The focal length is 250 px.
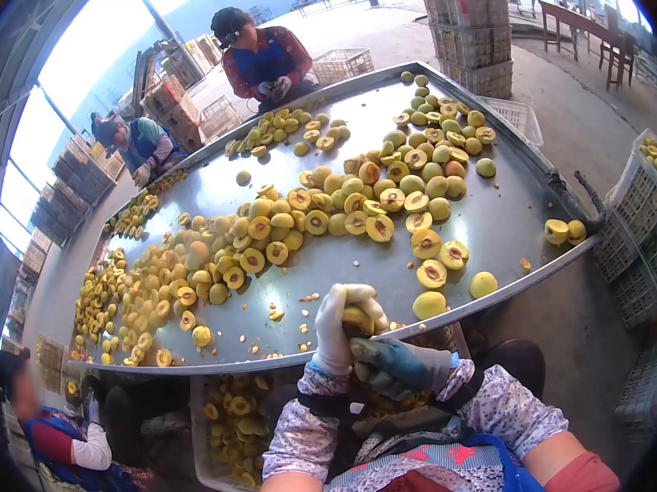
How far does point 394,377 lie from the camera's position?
0.956ft

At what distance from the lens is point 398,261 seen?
1.750 feet

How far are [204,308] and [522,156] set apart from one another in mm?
987

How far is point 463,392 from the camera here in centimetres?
26.0

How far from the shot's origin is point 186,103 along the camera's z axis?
5.601 feet

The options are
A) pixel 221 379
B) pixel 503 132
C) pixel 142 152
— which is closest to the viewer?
pixel 503 132

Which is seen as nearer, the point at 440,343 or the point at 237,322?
the point at 237,322

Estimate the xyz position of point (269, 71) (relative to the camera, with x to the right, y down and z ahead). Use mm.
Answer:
(-280, -831, 970)

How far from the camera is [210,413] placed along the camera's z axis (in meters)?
0.623

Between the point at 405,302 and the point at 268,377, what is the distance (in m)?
0.426

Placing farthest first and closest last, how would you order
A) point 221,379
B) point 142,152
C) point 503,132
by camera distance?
point 142,152 → point 221,379 → point 503,132

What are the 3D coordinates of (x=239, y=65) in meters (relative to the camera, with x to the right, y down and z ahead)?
(-0.432, -0.876, 0.942)

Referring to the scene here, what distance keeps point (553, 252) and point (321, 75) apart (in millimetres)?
1989

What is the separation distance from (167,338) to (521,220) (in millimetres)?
1009

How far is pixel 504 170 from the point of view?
528mm

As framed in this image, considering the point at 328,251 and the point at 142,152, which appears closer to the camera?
the point at 328,251

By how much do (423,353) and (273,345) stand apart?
0.337 meters

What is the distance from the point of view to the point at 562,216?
1.306 feet

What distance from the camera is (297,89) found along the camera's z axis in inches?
41.96

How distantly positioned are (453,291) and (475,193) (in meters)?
0.258

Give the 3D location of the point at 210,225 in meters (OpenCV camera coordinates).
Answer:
(-0.365, -0.060, 0.721)

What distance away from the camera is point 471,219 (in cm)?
50.3
